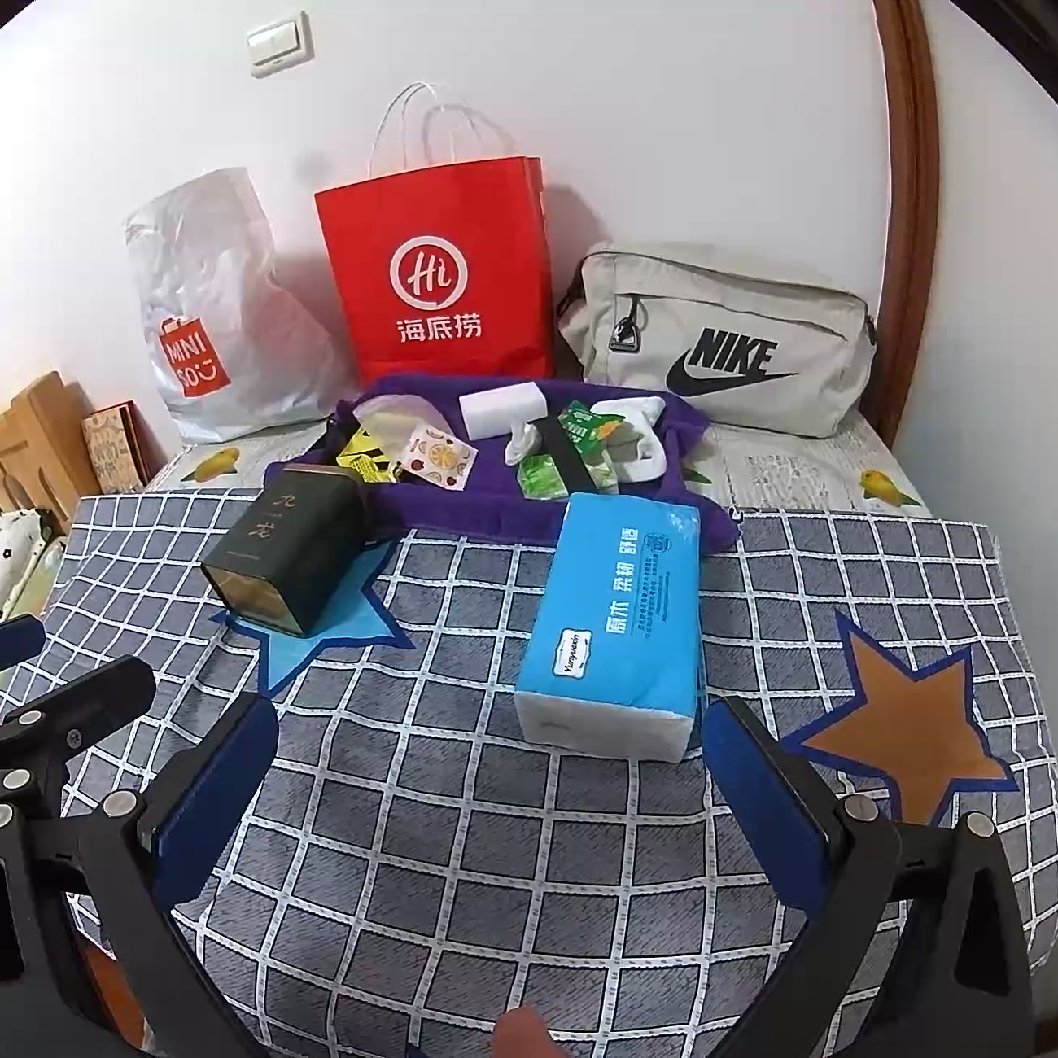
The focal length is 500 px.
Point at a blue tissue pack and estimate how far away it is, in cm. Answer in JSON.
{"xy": [614, 622], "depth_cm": 24.8}
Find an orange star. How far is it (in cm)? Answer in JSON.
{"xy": [904, 733], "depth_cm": 21.8}
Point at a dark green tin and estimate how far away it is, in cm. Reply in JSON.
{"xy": [284, 549], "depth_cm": 31.5}
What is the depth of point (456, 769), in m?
0.256
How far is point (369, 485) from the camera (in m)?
0.390
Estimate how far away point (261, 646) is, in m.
0.336
